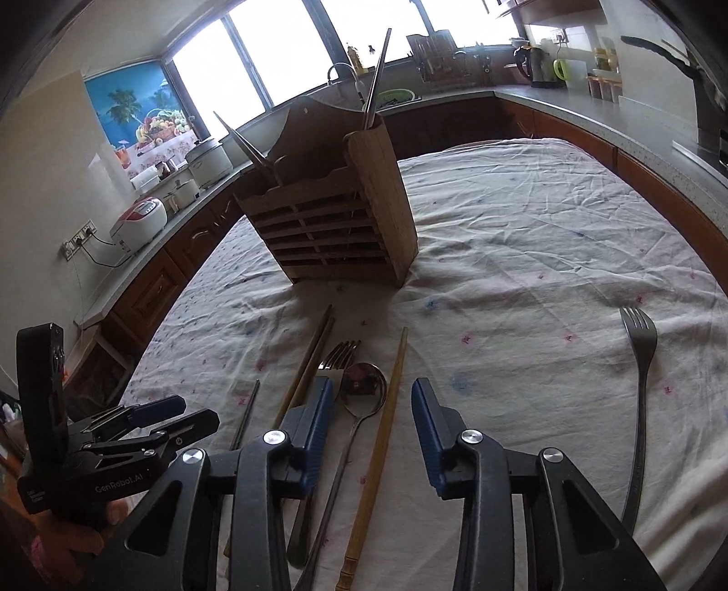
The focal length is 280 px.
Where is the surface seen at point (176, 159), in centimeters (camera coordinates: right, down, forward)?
(-150.6, -118.7, 155.0)

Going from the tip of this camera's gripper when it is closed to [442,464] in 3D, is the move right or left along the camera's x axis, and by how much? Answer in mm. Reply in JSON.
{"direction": "right", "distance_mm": 21}

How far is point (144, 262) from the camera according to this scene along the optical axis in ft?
2.699

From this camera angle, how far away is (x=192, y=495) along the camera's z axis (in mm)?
50

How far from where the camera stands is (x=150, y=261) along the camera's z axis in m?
0.854

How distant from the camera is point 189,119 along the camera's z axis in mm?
1604

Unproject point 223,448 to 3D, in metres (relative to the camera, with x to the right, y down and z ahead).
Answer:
(-0.121, 0.113, 0.189)

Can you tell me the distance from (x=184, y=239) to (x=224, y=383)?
1.118m

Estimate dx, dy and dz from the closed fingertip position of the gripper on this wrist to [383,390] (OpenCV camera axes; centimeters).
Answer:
(0.7, 1.4, 4.6)

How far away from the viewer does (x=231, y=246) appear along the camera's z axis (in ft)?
1.680

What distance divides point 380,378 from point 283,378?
91mm

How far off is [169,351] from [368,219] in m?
0.338

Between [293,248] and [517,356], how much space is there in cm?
23.0

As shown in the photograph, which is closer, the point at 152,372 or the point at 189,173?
the point at 152,372

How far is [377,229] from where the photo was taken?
0.211 m

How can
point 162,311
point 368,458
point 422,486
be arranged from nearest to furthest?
1. point 422,486
2. point 368,458
3. point 162,311

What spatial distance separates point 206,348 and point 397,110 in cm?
127.2

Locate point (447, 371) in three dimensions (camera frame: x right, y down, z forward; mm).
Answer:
(51, 39, 177)

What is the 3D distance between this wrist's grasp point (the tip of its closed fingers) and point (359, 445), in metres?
0.058

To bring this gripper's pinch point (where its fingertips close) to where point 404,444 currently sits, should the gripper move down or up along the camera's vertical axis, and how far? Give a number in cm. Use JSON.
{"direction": "down", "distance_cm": 4.2}

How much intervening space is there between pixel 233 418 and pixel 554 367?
0.811 feet

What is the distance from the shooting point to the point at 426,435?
9.0cm

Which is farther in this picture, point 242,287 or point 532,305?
point 242,287

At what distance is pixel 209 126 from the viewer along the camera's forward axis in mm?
1749

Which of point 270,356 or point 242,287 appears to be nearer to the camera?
point 270,356

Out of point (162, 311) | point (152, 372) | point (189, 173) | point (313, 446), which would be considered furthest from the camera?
point (189, 173)

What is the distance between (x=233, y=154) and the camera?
1848 millimetres
